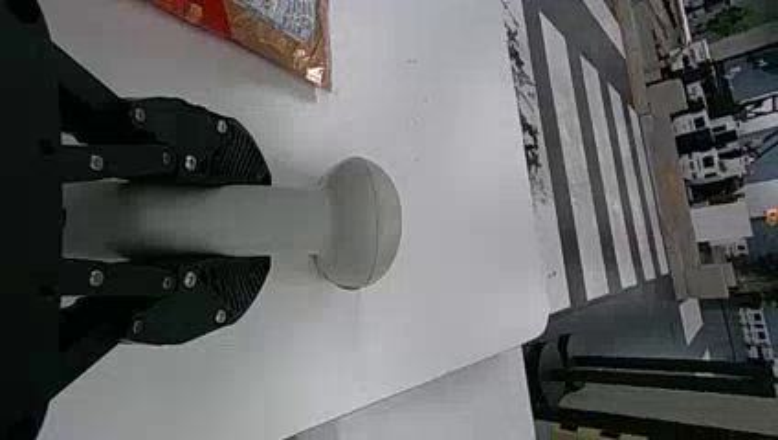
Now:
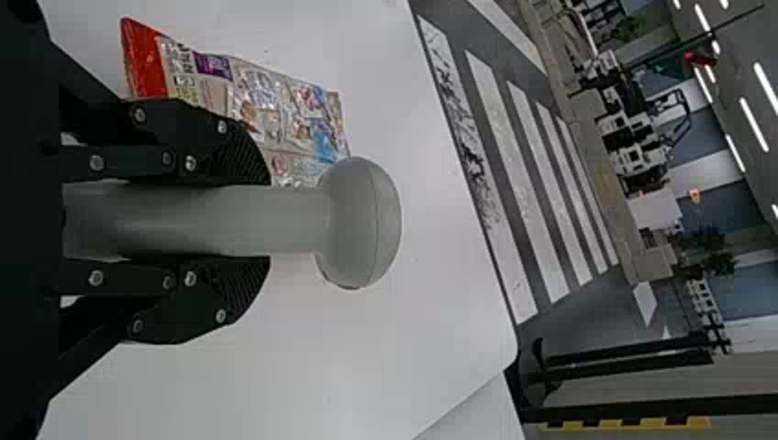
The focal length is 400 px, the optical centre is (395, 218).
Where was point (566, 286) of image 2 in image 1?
[606, 286]
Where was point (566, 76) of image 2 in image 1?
[647, 62]
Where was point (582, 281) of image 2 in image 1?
[625, 284]
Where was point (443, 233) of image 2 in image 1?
[468, 140]
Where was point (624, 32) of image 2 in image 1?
[725, 23]
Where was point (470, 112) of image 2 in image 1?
[533, 79]
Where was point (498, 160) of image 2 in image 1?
[555, 136]
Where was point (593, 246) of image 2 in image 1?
[644, 250]
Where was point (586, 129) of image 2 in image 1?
[659, 124]
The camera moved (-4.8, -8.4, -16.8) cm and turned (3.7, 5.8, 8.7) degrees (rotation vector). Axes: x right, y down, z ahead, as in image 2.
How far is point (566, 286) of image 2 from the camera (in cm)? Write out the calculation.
In image 1: (606, 286)
Lens distortion: small
Without the rotation = (606, 286) rotated by (-3.7, -5.8, -8.7) degrees = (568, 280)
Disparity in y = 280 - 286 = -6 px, too small to triangulate
Depth by eye: about 343.4 cm
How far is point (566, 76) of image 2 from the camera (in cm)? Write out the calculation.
In image 1: (647, 62)
Lens distortion: small
Without the rotation = (647, 62) rotated by (-3.7, -5.8, -8.7) degrees = (567, 68)
Disparity in y = 68 - 76 = -8 px, too small to triangulate
Depth by eye: about 669.5 cm
